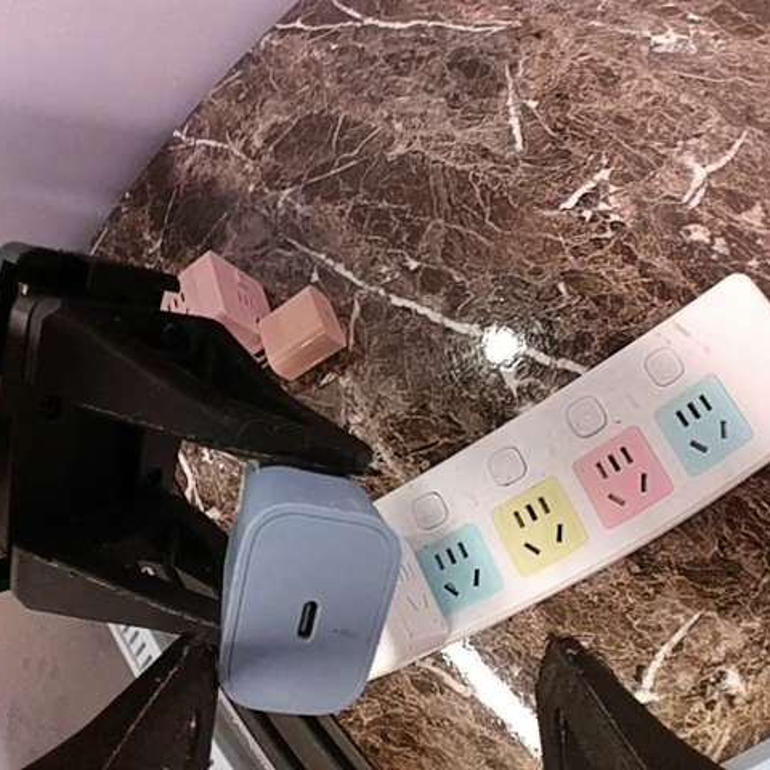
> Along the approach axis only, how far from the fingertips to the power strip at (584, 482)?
Around 121 mm to go.
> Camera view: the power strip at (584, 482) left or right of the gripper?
Easy: right.
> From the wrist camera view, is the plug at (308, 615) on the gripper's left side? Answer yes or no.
Yes
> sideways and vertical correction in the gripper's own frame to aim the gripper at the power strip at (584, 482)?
Move 88 mm to the right and 45 mm down.
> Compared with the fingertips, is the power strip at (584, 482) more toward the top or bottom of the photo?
The power strip at (584, 482) is nearer the top of the photo than the fingertips.
